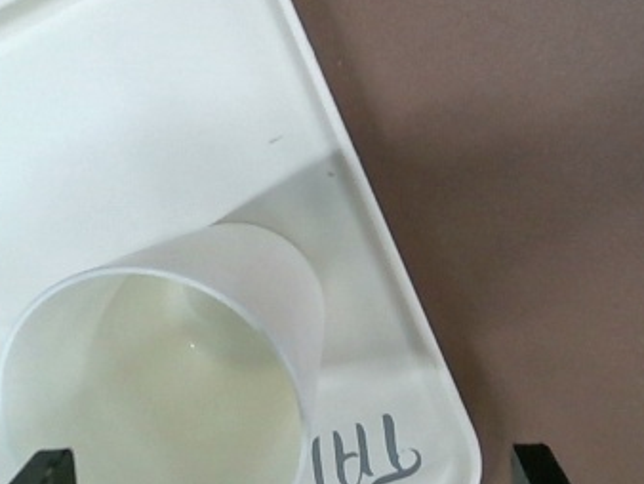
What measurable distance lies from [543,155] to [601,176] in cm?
1.9

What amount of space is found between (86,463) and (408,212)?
11.9 cm

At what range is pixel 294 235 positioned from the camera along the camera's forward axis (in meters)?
0.244

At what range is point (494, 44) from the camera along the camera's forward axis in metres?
0.219

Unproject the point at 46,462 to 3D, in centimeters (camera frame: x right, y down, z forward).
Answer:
(-5.3, 4.2, 14.6)

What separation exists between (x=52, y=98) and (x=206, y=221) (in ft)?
0.218

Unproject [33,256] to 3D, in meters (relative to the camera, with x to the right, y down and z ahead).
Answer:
(-0.102, 0.005, 0.264)

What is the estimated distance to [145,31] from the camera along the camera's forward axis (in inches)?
9.22

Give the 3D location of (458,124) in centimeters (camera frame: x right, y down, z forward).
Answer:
(4.3, -3.7, 22.8)

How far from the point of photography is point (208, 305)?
0.254 m

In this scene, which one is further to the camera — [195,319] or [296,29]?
[195,319]

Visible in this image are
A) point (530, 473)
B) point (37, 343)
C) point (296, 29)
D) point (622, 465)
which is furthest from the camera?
point (622, 465)

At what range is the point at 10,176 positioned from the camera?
257 millimetres

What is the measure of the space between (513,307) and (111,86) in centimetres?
15.0

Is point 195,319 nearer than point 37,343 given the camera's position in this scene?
No

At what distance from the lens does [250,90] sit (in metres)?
0.234

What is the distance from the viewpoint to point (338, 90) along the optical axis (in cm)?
23.2

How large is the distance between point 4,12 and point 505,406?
210mm

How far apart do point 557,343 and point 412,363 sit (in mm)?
48

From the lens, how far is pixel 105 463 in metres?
0.201

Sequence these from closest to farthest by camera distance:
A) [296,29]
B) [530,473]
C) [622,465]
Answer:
1. [530,473]
2. [296,29]
3. [622,465]

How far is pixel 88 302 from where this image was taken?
0.202 m
